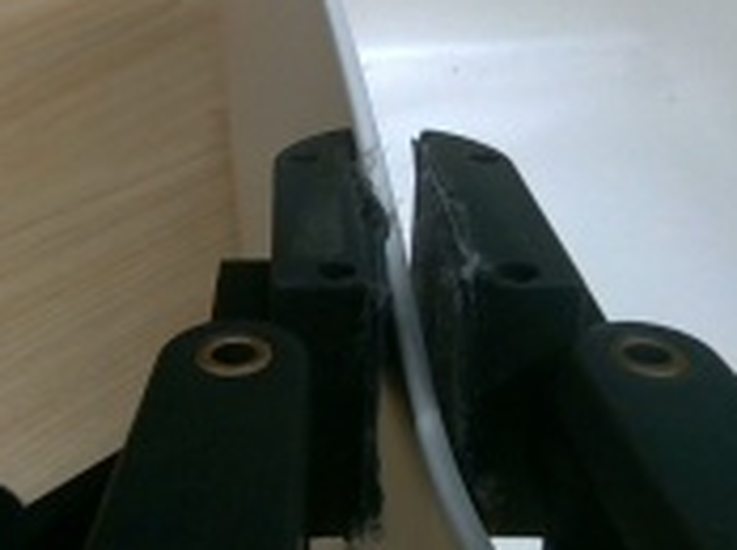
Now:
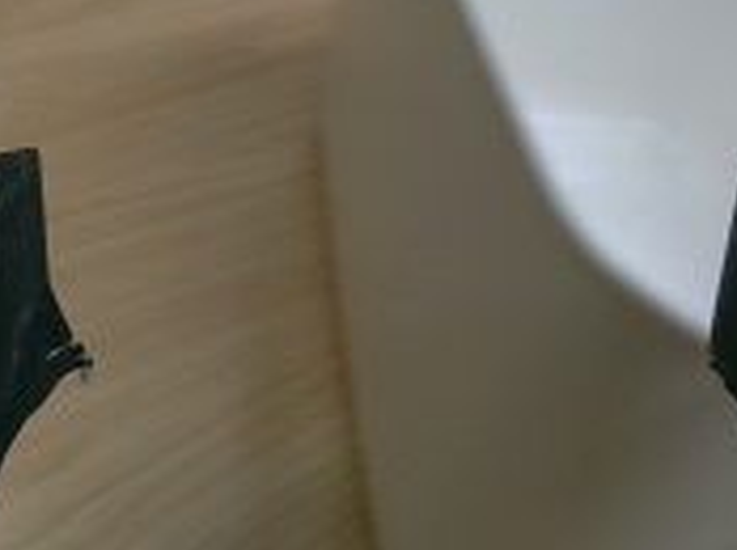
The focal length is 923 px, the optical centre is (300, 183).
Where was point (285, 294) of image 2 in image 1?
hidden
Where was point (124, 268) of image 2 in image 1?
[35, 314]
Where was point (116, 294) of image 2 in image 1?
[26, 350]
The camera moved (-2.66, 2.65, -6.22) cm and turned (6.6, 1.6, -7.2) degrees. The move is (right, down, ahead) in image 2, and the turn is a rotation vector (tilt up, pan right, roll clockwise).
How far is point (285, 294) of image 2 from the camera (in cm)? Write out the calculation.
Same point in image 1: hidden, so can't triangulate
Depth ≈ 31.0 cm
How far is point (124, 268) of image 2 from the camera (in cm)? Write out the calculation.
Same point in image 1: (35, 314)
Lens distortion: small
Without the rotation = (35, 314) rotated by (-6.6, -1.6, 7.2) degrees = (-21, 389)
Parallax in x = -21 − 124 = -145 px
Pixels from centre = -21 − 300 = -321 px
Depth = (focal length × move right − pixels from centre × move ahead) / parallax = (923 × (-2.66) − (-321) × (-6.22)) / (-145) = (-2455.18 − 1996.62) / (-145) = -4451.8 / (-145) = 30.7 cm
